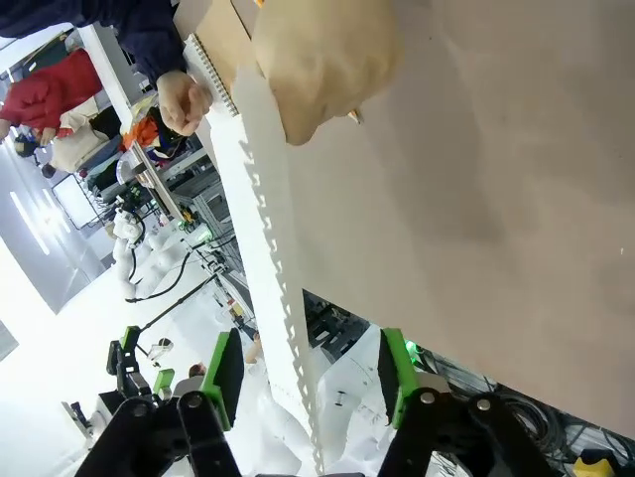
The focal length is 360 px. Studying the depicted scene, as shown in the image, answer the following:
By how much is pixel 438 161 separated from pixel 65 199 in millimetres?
5842

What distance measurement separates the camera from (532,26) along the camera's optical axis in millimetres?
142

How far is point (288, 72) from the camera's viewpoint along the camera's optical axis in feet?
0.528

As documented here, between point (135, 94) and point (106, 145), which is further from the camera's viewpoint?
point (106, 145)

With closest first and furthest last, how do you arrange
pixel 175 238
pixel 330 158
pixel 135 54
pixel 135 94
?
pixel 330 158, pixel 135 54, pixel 135 94, pixel 175 238

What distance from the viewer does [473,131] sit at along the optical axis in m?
0.222

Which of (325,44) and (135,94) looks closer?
(325,44)

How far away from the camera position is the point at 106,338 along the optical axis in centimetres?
334.2

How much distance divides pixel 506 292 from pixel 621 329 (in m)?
0.113

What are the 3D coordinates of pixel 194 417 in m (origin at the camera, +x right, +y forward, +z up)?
(-0.033, 0.084, -0.045)

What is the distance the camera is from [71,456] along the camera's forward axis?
320.7cm

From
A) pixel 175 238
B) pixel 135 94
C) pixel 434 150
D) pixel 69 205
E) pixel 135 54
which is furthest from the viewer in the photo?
pixel 69 205

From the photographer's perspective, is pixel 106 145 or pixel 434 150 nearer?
pixel 434 150

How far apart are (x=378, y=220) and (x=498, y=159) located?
0.596 feet

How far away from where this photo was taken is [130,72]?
1.326 m

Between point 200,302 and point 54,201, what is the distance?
3.739 metres

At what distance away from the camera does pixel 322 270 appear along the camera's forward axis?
62.3 centimetres

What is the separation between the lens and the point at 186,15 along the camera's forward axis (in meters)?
0.429

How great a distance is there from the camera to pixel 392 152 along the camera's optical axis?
0.995 ft

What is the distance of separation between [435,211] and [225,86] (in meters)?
0.353

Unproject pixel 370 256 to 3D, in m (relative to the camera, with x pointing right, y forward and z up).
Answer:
(0.066, 0.455, -0.013)

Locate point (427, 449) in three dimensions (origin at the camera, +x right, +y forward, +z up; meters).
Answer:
(0.027, 0.077, -0.051)

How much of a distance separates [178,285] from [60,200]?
3534mm
